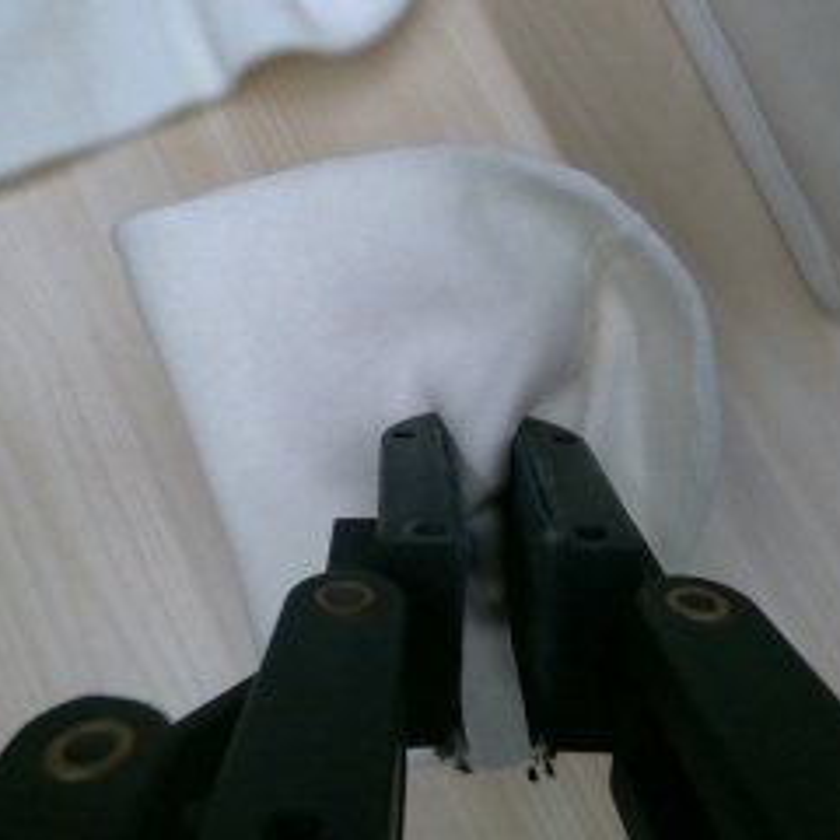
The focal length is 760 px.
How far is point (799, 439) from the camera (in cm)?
17.2
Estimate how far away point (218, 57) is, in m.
0.175
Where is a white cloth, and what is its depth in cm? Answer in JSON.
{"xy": [383, 288], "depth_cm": 10.4}
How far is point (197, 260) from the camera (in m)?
0.106
